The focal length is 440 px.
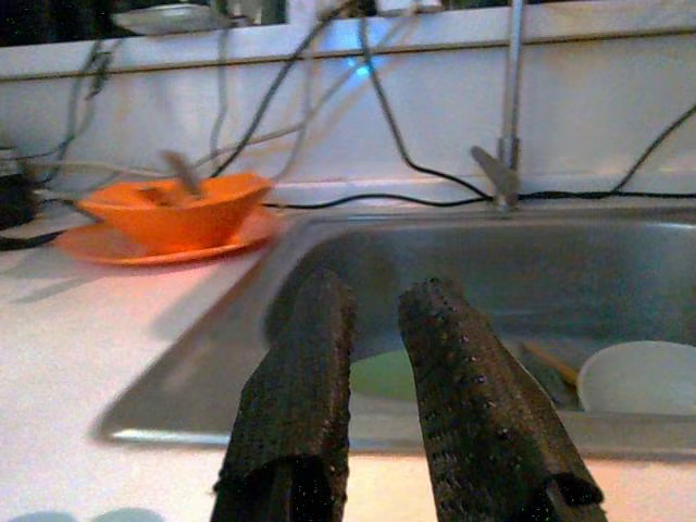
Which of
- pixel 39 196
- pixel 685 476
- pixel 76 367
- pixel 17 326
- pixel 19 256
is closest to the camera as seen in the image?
pixel 685 476

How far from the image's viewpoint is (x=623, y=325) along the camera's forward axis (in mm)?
503

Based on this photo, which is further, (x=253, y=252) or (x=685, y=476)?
(x=253, y=252)

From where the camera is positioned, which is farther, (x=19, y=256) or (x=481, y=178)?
(x=481, y=178)

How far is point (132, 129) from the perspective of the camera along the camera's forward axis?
609mm

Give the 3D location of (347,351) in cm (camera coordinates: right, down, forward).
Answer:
(0.0, 1.7, 7.8)

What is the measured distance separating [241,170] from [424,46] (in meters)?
0.29

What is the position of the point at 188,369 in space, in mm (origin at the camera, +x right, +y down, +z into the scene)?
(-85, 60, 231)

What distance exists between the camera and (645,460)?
0.15 m

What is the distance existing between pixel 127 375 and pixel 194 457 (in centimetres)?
8.2

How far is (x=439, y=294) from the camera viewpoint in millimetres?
89

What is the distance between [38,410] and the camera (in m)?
0.20

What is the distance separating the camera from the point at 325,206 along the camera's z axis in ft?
1.97

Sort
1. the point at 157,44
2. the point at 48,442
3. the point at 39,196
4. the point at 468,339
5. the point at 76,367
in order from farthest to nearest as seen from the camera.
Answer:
the point at 39,196 → the point at 157,44 → the point at 76,367 → the point at 48,442 → the point at 468,339

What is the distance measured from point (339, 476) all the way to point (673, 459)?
14.7 centimetres

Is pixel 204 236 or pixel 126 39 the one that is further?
pixel 126 39

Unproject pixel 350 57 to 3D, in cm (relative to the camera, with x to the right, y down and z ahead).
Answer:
(0.3, -24.9, 54.4)

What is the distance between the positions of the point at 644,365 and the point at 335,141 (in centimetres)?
43.2

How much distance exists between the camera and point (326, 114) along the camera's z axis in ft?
1.86

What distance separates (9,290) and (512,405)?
43.2cm

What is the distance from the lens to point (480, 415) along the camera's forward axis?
6.3 cm

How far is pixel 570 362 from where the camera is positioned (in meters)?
0.50

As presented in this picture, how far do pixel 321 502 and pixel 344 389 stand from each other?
0.02 meters
